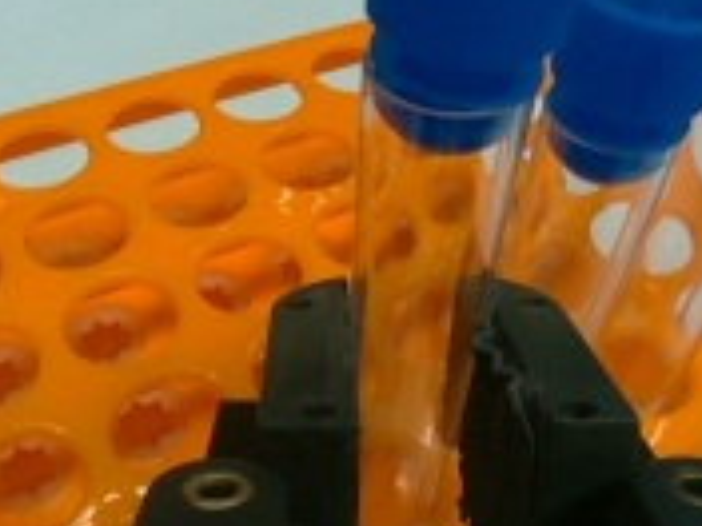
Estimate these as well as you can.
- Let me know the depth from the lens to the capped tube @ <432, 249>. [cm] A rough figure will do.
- 7 cm
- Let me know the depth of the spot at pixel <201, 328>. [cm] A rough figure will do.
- 14 cm
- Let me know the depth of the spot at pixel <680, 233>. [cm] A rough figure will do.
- 10 cm
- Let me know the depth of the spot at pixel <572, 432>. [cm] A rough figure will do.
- 7 cm
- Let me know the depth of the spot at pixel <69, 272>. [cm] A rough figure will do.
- 14 cm
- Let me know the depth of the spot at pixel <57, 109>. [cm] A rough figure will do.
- 17 cm
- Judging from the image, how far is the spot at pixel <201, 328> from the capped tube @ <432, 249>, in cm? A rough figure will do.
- 7 cm
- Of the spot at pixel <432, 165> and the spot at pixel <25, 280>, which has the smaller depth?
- the spot at pixel <432, 165>
